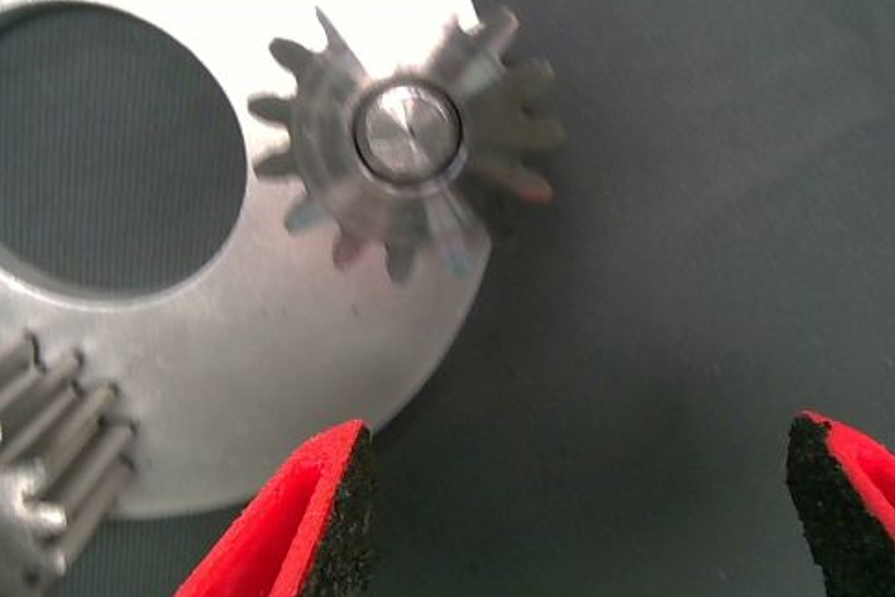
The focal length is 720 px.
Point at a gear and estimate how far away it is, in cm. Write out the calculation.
Pixel: (389, 154)
Edge pixels: (289, 147), (559, 144)
Size in pixels = sqrt((559 - 289)^2 + (147 - 144)^2) = 270 px
Physical size: about 4.8 cm
Distance from the camera = focal length * physical size / size in pixels = 720 * 4.8 / 270 = 12.8 cm
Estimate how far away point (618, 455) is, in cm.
15.3
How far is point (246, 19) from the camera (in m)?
0.119
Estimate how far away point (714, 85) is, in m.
0.138
